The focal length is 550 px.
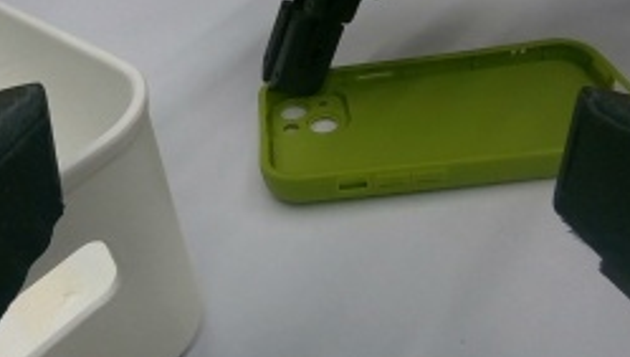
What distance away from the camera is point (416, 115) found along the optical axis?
0.25 m

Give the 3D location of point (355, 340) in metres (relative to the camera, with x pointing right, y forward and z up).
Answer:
(0.012, 0.182, -0.051)

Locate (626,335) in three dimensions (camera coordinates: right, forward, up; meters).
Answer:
(0.093, 0.177, -0.047)

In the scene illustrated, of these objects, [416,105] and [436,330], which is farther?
[416,105]

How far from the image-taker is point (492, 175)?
22.0 centimetres

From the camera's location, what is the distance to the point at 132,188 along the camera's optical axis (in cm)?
12.3

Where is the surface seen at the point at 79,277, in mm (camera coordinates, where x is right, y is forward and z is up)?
(-90, 207, -38)

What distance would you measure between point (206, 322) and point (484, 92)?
0.527 ft

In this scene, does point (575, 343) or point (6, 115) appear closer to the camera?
point (6, 115)

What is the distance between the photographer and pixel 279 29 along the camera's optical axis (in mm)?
245

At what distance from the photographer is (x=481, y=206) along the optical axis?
8.53 inches

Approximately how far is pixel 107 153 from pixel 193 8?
26.8 centimetres

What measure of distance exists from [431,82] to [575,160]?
0.591 ft

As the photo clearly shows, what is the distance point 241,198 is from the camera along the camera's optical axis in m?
0.23

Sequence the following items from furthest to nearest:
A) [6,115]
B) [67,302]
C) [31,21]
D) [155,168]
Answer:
1. [67,302]
2. [31,21]
3. [155,168]
4. [6,115]

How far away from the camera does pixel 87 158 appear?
0.11m

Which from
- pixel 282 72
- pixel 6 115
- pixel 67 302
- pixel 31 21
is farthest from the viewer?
pixel 282 72

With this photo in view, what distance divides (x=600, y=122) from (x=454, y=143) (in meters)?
0.15

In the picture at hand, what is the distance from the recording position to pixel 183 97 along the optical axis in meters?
0.28

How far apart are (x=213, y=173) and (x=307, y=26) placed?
7.6cm

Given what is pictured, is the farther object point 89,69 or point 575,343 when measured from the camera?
point 575,343

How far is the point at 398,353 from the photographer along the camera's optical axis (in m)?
0.18

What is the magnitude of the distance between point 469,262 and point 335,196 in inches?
2.16
